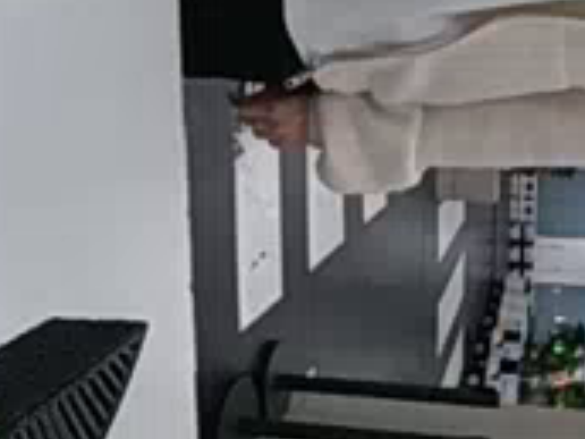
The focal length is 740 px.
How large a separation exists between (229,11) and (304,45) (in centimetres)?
9.8

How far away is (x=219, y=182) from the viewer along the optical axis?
2454 millimetres

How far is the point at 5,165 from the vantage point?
0.468 metres

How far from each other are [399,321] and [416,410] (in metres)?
2.233

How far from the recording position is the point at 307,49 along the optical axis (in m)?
0.724

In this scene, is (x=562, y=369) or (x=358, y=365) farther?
(x=562, y=369)

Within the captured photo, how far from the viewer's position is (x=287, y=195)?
3.026m

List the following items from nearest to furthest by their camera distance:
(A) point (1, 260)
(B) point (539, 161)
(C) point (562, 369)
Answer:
(A) point (1, 260) → (B) point (539, 161) → (C) point (562, 369)

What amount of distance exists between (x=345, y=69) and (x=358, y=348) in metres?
3.663

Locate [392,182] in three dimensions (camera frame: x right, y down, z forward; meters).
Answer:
(0.116, -0.043, 0.838)

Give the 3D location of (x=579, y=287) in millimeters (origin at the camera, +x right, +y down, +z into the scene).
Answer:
(5335, 1282, 13254)

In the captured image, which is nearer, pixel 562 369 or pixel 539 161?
pixel 539 161

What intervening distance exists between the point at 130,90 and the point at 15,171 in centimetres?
13.5

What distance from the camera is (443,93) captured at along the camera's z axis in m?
0.723

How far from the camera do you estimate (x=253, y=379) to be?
9.297ft

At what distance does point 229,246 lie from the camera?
256.4cm

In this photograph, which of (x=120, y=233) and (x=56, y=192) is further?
(x=120, y=233)

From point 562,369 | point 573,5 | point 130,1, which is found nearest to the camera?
point 130,1

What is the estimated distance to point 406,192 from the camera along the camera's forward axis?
5.263 m

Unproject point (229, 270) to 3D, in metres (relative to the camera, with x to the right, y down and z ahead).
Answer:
(-0.201, 0.167, 2.577)

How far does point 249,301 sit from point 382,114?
6.632ft

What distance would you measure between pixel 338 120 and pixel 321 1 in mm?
160

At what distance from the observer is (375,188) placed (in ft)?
2.813
